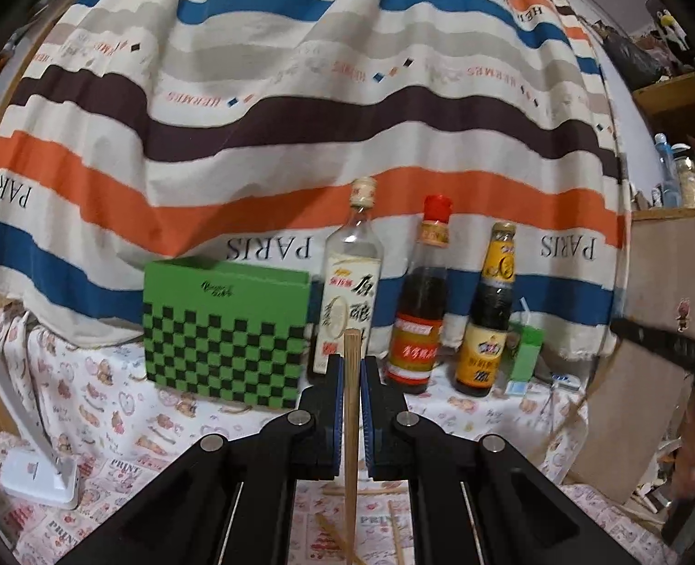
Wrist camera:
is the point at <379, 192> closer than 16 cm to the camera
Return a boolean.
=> false
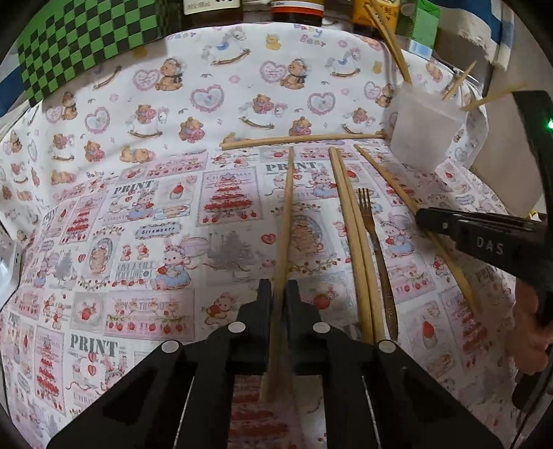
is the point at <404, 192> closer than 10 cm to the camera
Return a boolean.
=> false
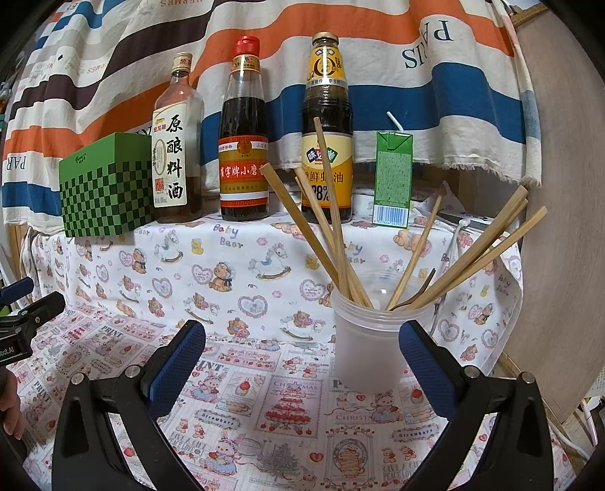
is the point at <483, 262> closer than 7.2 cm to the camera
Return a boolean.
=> false
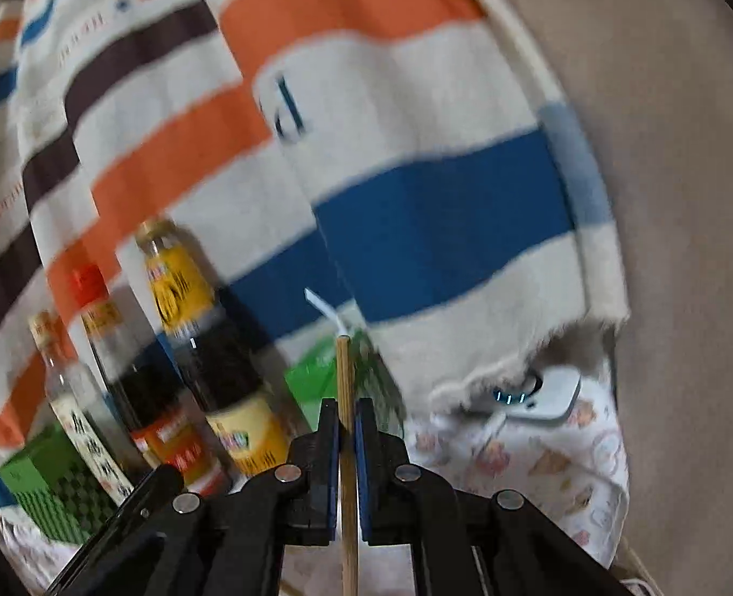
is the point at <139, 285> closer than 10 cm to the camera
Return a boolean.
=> false
